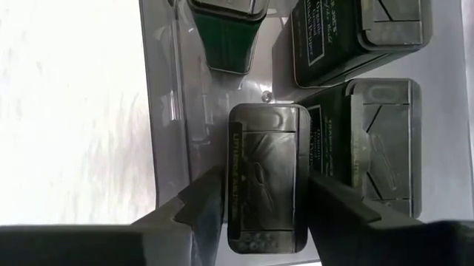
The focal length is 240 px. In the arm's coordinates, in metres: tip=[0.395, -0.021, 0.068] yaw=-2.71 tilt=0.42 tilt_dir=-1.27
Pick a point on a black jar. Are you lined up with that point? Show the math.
Black jar: pixel (264, 177)
Where the gripper would land: (262, 175)
Gap right in the image ≈ -0.002 m
Gap up in the image ≈ 0.001 m
Image right, in the arm's axes = (cos(yaw), sin(yaw)) = (cos(-2.71), sin(-2.71)) = (-0.908, -0.418)
Image up, in the arm's axes = (-sin(yaw), cos(yaw)) = (0.418, -0.908)
Move = gap right × image right + gap up × image up = -0.002 × (-0.908, -0.418) + 0.001 × (0.418, -0.908) = (0.002, 0.000) m
New position = tip + move = (0.395, -0.021) + (0.002, 0.000) = (0.397, -0.021) m
Length of the move = √(0.002² + 0.000²) = 0.002 m
Lined up (within 0.02 m)? 0.002 < 0.02, so yes
